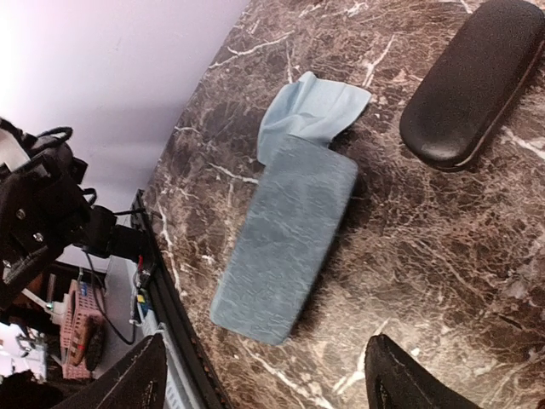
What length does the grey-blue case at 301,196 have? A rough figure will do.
Looks like 15 cm.
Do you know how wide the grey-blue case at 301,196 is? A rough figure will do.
Probably around 6 cm.
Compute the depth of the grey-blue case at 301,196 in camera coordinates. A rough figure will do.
Looks like 21 cm.
